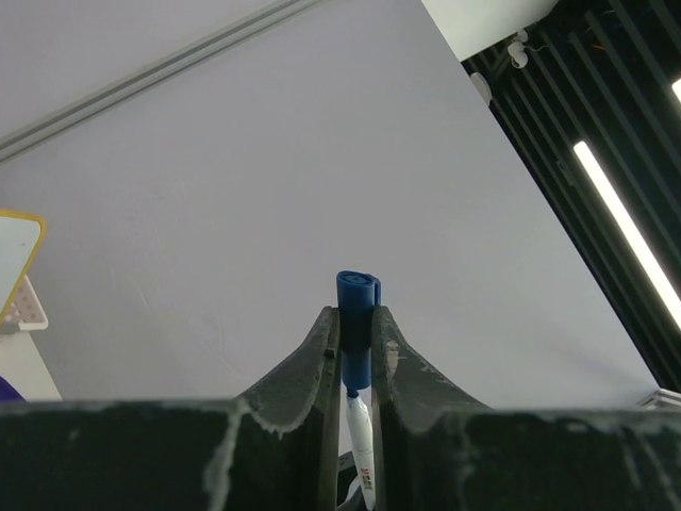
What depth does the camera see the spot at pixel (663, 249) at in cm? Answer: Roughly 215.4 centimeters
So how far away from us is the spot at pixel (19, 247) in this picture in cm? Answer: Roughly 45.8 centimeters
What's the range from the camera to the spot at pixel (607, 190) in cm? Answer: Roughly 223.9 centimeters
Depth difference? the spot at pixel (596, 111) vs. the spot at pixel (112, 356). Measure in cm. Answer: Roughly 123.0 centimeters
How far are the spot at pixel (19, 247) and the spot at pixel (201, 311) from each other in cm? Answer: Roughly 41.5 centimeters
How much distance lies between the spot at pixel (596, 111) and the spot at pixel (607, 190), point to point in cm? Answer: Roughly 40.8 centimeters
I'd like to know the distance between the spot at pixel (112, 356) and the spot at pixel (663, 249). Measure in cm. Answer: Roughly 239.1 centimeters
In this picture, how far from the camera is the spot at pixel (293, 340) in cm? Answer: Roughly 84.8 centimeters
